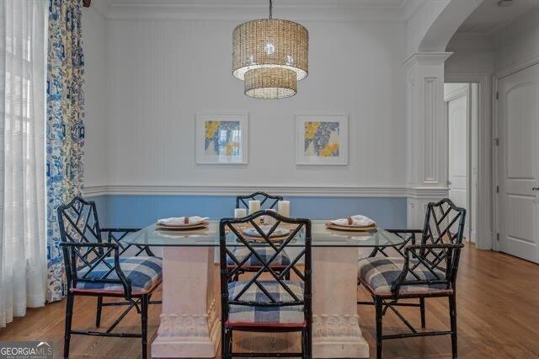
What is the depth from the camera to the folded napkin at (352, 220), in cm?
237.3
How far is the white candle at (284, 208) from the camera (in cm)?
243.9
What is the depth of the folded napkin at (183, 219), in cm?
234.8
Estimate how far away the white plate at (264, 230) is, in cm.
211.7
